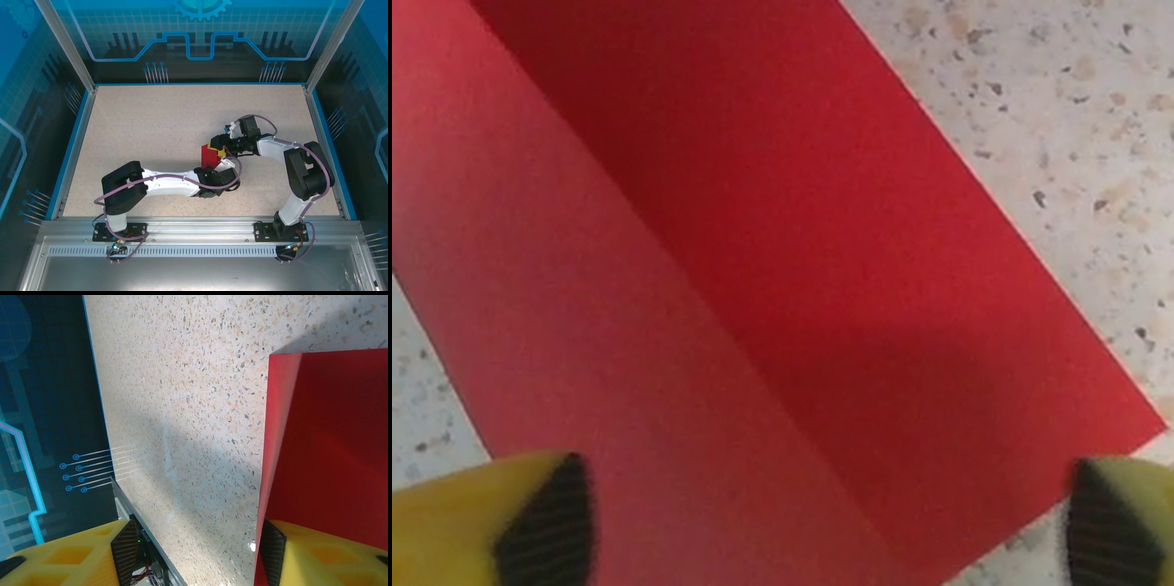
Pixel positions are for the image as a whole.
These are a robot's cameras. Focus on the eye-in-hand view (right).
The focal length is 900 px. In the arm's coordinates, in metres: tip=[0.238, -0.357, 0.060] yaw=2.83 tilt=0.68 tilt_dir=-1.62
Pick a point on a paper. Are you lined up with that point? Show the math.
Paper: pixel (768, 217)
Going straight down, the gripper lands at: (893, 444)
Offset right in the picture ≈ -0.020 m
Offset up in the picture ≈ 0.036 m
Picture right, in the arm's axes = (cos(yaw), sin(yaw)) = (cos(2.83), sin(2.83)) = (-0.952, 0.307)
Picture up, in the arm's axes = (-sin(yaw), cos(yaw)) = (-0.307, -0.952)
Move = offset right × picture right + offset up × picture up = -0.020 × (-0.952, 0.307) + 0.036 × (-0.307, -0.952) = (0.008, -0.040) m
New position = tip + move = (0.238, -0.357) + (0.008, -0.040) = (0.246, -0.397) m
Distance to move = √(0.008² + (-0.040)²) = 0.041 m
Lined up (within 0.02 m)? 0.041 ≥ 0.02, so no
